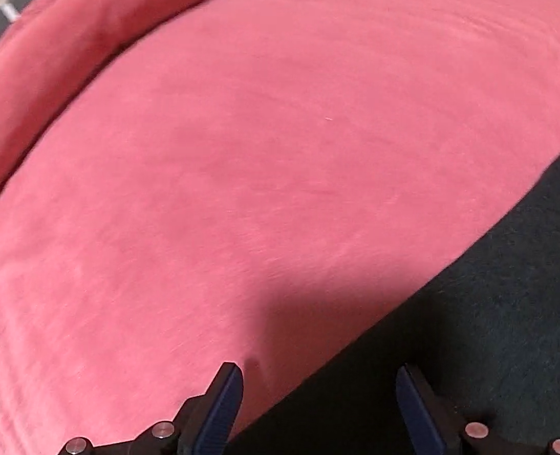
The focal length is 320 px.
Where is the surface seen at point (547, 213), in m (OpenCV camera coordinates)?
(0.130, -0.014, 0.117)

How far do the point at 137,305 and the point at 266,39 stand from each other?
0.256m

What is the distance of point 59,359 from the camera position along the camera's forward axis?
0.535 ft

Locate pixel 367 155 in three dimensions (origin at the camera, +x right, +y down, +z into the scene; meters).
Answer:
(0.046, -0.040, 0.165)

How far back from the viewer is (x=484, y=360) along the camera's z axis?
0.319ft

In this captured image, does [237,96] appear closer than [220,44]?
Yes

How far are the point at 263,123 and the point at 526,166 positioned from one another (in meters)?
0.162

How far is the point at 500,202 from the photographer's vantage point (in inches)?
5.15

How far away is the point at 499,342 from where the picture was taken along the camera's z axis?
0.322ft

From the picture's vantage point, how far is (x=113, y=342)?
0.155 metres

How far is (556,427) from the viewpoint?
0.232 feet

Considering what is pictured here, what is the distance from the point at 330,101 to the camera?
7.68 inches

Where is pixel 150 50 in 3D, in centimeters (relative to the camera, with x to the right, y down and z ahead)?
(-17.8, -24.2, 35.5)

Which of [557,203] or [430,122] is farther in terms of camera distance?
[430,122]

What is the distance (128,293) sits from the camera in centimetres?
16.7

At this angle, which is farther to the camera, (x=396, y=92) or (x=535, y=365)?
(x=396, y=92)

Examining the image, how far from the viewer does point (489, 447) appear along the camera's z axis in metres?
0.051

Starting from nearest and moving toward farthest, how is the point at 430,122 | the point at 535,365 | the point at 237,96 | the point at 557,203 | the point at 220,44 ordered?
the point at 535,365 → the point at 557,203 → the point at 430,122 → the point at 237,96 → the point at 220,44

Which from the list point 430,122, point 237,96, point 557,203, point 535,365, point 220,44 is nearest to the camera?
point 535,365

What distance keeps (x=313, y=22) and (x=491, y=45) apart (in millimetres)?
166

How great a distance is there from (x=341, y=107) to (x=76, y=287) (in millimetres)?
210

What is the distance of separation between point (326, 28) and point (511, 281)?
0.262 m

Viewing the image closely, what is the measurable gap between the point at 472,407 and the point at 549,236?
0.090 meters
